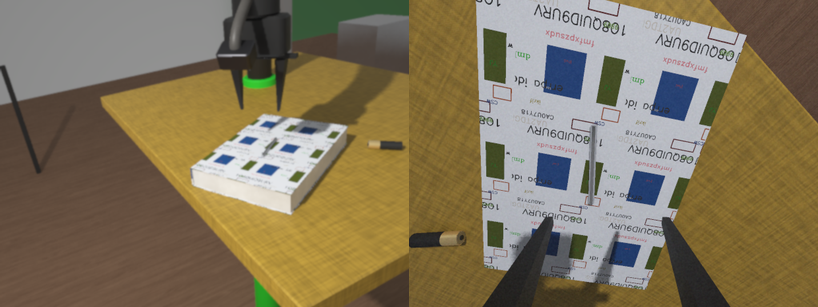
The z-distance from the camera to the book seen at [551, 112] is 15.3 centimeters.
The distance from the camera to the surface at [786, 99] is 18.3 centimeters.
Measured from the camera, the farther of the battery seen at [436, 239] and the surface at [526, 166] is the battery seen at [436, 239].
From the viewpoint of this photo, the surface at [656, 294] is 28.0 centimeters away.
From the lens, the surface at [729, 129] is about 19.3 centimeters away.
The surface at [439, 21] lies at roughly 15.8 centimeters from the camera.
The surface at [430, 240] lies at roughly 22.4 centimeters from the camera.
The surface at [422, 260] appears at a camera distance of 25.3 centimeters.
